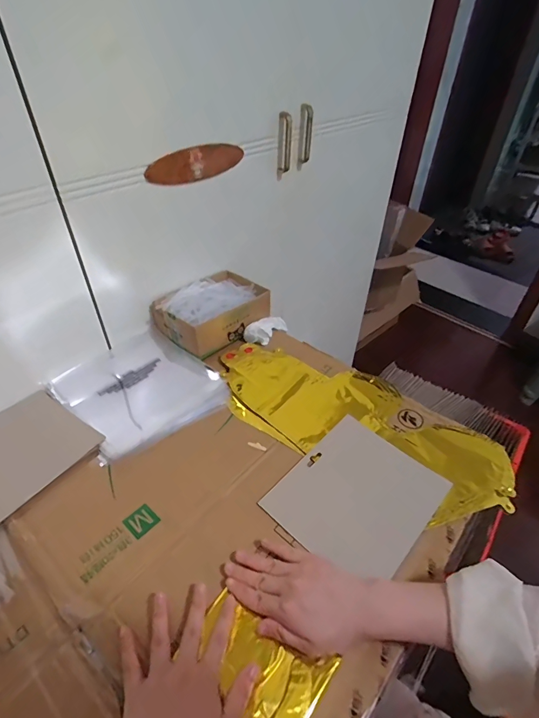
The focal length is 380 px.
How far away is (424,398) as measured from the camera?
1.016m

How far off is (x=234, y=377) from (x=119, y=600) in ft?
1.123

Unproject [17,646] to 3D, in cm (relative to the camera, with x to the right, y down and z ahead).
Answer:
(-24.1, 27.5, 35.8)

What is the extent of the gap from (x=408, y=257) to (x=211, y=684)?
1.653 meters

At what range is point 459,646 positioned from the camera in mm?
330

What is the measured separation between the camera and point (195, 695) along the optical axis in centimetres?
32.0

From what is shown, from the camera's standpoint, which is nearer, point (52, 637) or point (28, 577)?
point (52, 637)

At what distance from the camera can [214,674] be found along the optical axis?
0.338m

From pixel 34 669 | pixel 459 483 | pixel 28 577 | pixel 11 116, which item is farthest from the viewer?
pixel 11 116

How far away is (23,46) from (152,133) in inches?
7.30

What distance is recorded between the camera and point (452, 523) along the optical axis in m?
0.466

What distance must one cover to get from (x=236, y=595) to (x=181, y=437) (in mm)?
219

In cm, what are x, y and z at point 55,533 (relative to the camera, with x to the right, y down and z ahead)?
(-25.0, 20.4, 44.0)

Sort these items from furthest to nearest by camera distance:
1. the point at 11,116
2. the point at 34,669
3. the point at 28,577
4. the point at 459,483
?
the point at 11,116, the point at 459,483, the point at 28,577, the point at 34,669

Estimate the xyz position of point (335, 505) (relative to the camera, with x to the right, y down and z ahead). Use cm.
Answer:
(8.2, 18.3, 47.3)

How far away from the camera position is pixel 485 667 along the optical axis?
32.0 centimetres

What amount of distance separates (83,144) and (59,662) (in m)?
0.688

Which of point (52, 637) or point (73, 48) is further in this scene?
point (73, 48)

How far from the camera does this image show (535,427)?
5.858ft

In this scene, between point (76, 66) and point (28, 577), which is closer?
point (28, 577)

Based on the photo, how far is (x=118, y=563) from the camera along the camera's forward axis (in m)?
0.418

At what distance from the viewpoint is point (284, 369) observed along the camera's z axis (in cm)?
65.2

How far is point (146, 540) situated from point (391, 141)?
102.3 cm
